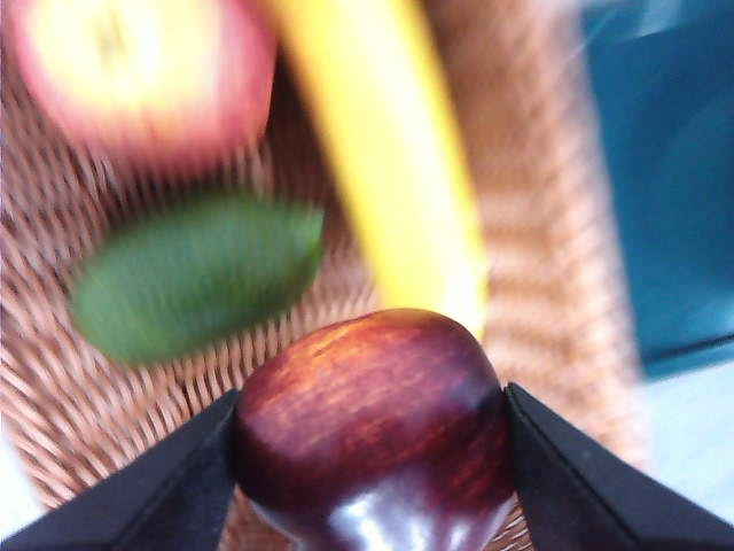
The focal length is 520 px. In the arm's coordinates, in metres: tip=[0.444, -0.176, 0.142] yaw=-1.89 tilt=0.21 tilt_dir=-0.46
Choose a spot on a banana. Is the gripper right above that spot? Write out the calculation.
Banana: at (362, 57)
Where the gripper would land: (379, 401)
Gap right in the image ≈ -0.003 m
Gap up in the image ≈ 0.089 m
Image right, in the arm's axes = (cos(yaw), sin(yaw)) = (cos(-1.89), sin(-1.89)) = (-0.314, -0.949)
Image up, in the arm's axes = (-sin(yaw), cos(yaw)) = (0.949, -0.314)
Move = gap right × image right + gap up × image up = -0.003 × (-0.314, -0.949) + 0.089 × (0.949, -0.314) = (0.085, -0.025) m
Goal = tip + move = (0.444, -0.176) + (0.085, -0.025) = (0.529, -0.201) m
Length of the move = √(0.085² + (-0.025)²) = 0.089 m
Lined up (within 0.02 m)? 0.089 ≥ 0.02, so no
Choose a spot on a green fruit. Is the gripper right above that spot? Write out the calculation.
Green fruit: at (200, 272)
Where the gripper would land: (379, 401)
Gap right in the image ≈ -0.054 m
Gap up in the image ≈ 0.024 m
Image right, in the arm's axes = (cos(yaw), sin(yaw)) = (cos(-1.89), sin(-1.89)) = (-0.314, -0.949)
Image up, in the arm's axes = (-sin(yaw), cos(yaw)) = (0.949, -0.314)
Move = gap right × image right + gap up × image up = -0.054 × (-0.314, -0.949) + 0.024 × (0.949, -0.314) = (0.040, 0.044) m
Goal = tip + move = (0.444, -0.176) + (0.040, 0.044) = (0.484, -0.132) m
Length of the move = √(0.040² + 0.044²) = 0.059 m
Lined up (within 0.02 m)? 0.059 ≥ 0.02, so no
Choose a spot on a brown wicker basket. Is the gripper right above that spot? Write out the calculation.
Brown wicker basket: at (83, 413)
Where the gripper would land: (379, 401)
Gap right in the image ≈ -0.108 m
Gap up in the image ≈ -0.031 m
Image right, in the arm's axes = (cos(yaw), sin(yaw)) = (cos(-1.89), sin(-1.89)) = (-0.314, -0.949)
Image up, in the arm's axes = (-sin(yaw), cos(yaw)) = (0.949, -0.314)
Move = gap right × image right + gap up × image up = -0.108 × (-0.314, -0.949) + (-0.031) × (0.949, -0.314) = (0.004, 0.112) m
Goal = tip + move = (0.444, -0.176) + (0.004, 0.112) = (0.448, -0.064) m
Length of the move = √(0.004² + 0.112²) = 0.112 m
Lined up (within 0.02 m)? 0.112 ≥ 0.02, so no
